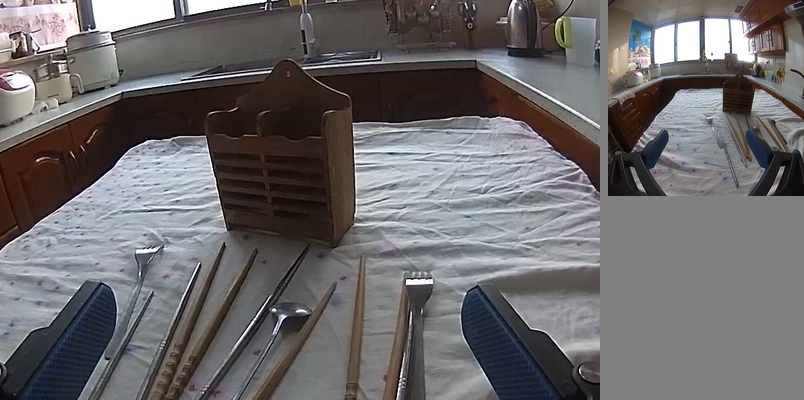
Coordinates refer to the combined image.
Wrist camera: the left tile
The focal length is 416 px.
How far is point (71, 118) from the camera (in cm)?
137.0
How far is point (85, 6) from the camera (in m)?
2.30
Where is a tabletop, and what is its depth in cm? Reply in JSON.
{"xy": [514, 214], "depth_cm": 41.9}
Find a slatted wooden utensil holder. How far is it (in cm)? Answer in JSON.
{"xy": [282, 167], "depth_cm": 42.4}
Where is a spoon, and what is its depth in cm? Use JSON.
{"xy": [287, 311], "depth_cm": 32.6}
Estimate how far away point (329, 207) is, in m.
0.41
